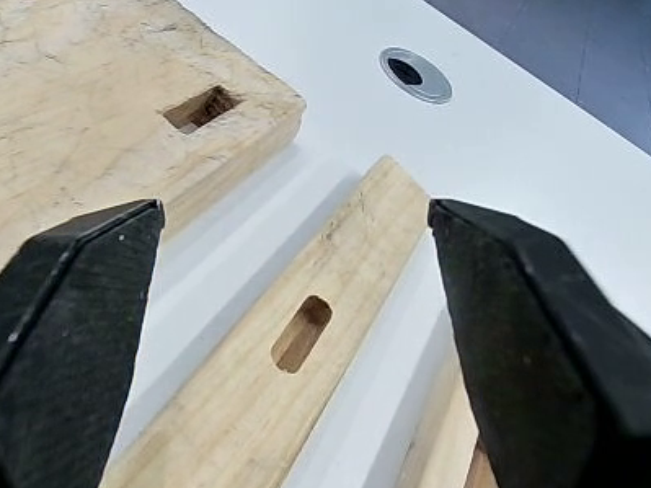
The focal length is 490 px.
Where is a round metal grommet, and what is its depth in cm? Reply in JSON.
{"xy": [407, 67], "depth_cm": 34.4}
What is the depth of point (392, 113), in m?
0.300
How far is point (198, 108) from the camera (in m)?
0.207
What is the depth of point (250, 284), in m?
0.183
